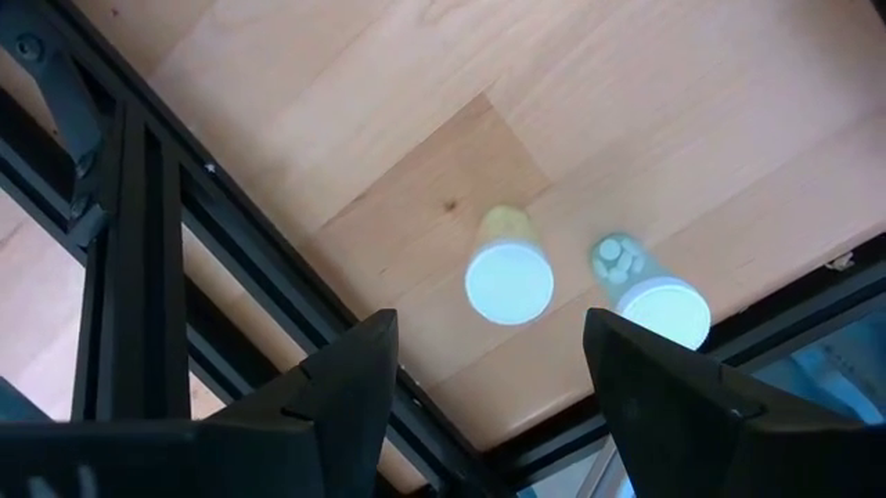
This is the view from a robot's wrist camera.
Relative to my fingertips, how far to the side is the yellowish bottle at (508, 274)? No need to be exact.

right: 8mm

Ignoring left-right and up-down, how far ahead of the fingers along the gripper's pointing direction is the yellowish bottle at (508, 274)?
[1] 50mm [2] 8mm [3] 27mm [4] 15mm

3

Find the gripper-frame vertical offset from the pointing axis to the yellowish bottle at (508, 274). No need to be exact.

up: 4mm

